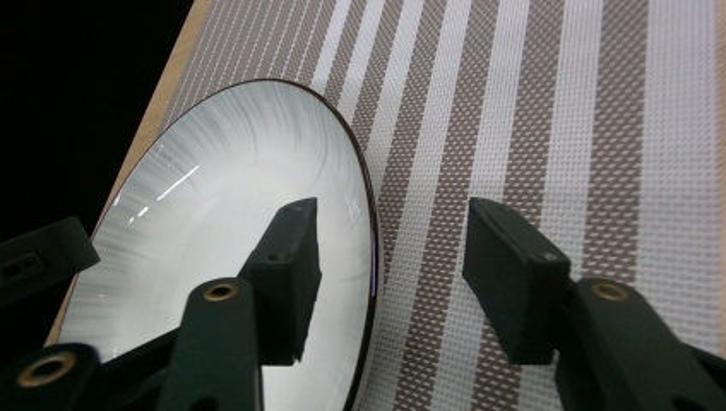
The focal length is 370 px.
How far into the scene is the placemat @ (555, 103), counting from the camera? [mm] A rough figure will do. Leave out the unit. 115
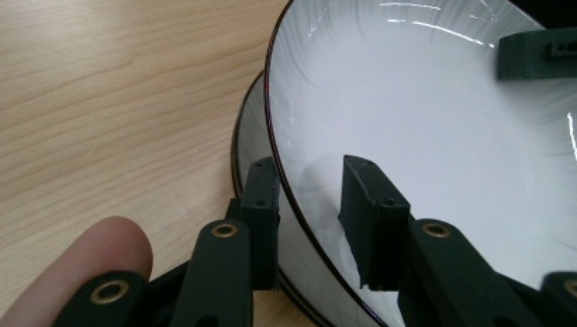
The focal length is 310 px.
How far into the scene is the top plate @ (442, 137), counting from the camera? [mm] A rough figure will do. Leave out the unit. 167
